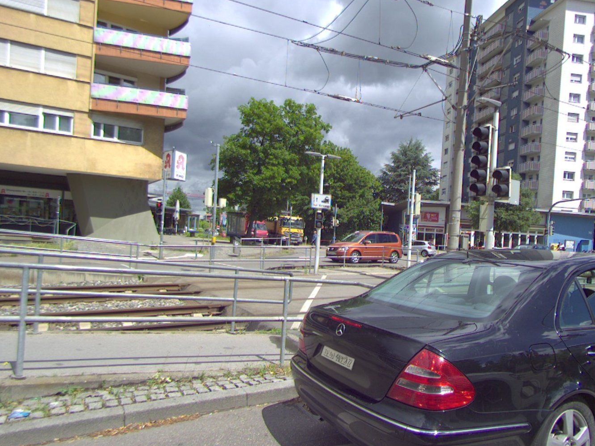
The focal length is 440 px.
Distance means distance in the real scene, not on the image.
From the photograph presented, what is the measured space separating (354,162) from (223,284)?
56.8m

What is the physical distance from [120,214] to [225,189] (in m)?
8.50

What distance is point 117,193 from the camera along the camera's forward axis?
25.5m

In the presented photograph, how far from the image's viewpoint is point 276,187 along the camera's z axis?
30652mm

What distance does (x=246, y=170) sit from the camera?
101 feet

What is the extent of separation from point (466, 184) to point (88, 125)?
2120 cm

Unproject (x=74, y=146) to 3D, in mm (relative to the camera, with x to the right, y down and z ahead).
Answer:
(-11453, -3779, 23434)

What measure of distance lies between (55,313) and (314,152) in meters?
27.5

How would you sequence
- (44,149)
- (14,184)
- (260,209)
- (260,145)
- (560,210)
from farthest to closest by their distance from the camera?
1. (560,210)
2. (260,209)
3. (260,145)
4. (14,184)
5. (44,149)

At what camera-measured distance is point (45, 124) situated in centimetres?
2333

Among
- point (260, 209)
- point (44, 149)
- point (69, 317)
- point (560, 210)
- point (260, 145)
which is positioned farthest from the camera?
point (560, 210)

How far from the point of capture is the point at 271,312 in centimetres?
798

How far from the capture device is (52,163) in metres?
23.1

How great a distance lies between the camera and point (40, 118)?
23.2 metres

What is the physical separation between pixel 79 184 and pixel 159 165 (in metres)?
4.29

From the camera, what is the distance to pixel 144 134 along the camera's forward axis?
81.6ft

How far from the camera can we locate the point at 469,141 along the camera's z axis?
8743 mm

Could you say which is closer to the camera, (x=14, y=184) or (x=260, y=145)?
(x=14, y=184)

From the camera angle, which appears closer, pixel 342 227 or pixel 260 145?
pixel 260 145

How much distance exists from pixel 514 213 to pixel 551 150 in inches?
870

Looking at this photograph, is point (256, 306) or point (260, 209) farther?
point (260, 209)

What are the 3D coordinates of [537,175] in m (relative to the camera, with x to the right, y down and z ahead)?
(36.92, -7.10, 66.44)

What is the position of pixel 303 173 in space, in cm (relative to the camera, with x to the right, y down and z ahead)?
(47, -348, 3238)
